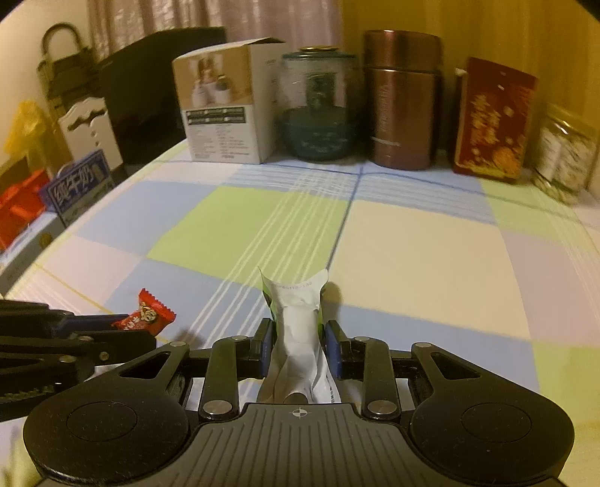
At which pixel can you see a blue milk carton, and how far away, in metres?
[79,187], 0.600 metres

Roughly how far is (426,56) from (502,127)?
5.32 inches

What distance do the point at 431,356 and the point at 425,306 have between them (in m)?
0.115

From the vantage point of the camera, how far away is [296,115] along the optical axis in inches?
13.72

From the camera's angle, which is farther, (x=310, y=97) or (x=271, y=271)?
(x=310, y=97)

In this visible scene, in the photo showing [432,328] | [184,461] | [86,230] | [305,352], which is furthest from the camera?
[86,230]

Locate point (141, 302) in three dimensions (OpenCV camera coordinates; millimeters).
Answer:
(-98, 27, 156)

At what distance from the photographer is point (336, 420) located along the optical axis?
0.054 meters

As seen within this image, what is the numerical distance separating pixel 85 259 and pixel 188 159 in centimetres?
25.7

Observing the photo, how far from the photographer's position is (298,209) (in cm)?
29.3

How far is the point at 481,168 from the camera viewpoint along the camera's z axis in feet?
1.026

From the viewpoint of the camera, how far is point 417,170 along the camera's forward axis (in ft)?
1.141

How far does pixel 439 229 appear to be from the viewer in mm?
250

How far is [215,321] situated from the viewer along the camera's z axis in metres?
0.192

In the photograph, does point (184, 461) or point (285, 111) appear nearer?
point (184, 461)

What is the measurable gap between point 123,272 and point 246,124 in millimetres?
250

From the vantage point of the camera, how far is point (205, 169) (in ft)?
1.304

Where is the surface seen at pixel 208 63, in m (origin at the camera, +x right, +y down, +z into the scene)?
(-0.121, -0.267, 0.300)
